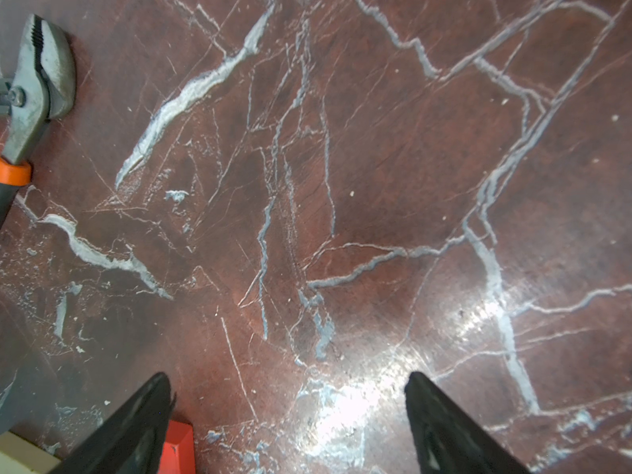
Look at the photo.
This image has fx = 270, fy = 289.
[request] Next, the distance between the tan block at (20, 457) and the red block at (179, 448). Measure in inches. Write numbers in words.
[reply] six inches
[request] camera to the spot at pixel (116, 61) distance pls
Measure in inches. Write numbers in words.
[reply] six inches
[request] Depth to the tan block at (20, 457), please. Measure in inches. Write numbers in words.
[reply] seven inches
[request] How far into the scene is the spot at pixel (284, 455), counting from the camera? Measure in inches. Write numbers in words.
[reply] six inches
